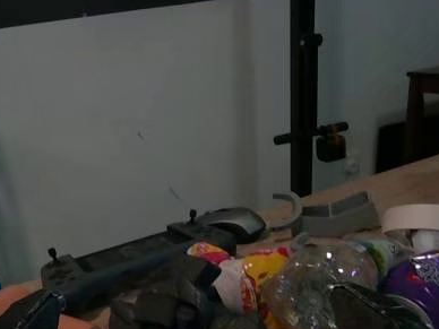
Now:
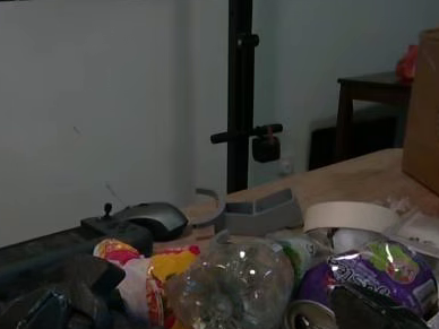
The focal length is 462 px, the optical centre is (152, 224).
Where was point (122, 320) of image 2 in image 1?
[222, 309]
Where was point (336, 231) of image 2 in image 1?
[416, 232]
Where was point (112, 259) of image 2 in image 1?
[208, 260]
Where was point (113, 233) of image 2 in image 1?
[200, 237]
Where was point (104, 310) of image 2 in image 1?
[206, 301]
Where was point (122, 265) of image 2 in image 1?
[218, 265]
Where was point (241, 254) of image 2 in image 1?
[328, 255]
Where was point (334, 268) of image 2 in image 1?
[417, 266]
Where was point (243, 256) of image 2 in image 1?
[330, 256]
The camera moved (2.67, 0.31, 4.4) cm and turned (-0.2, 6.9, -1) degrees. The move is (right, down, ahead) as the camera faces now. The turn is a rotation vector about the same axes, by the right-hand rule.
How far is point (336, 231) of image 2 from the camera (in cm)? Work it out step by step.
Match in image 1: (416, 232)
Lens distortion: small
Corrected for the turn = (416, 232) rotated by (0.2, -6.9, 1) degrees = (346, 234)
Disparity in x = 346 - 336 = 10 px
Pixels from centre = 346 - 152 = 194 px
Depth = (focal length · move right - pixels from centre · move ahead) / disparity = (462 · 2.67 - 194 · 4.4) / 10 = (1233.54 - 853.6) / 10 = 379.94 / 10 = 38.0 cm
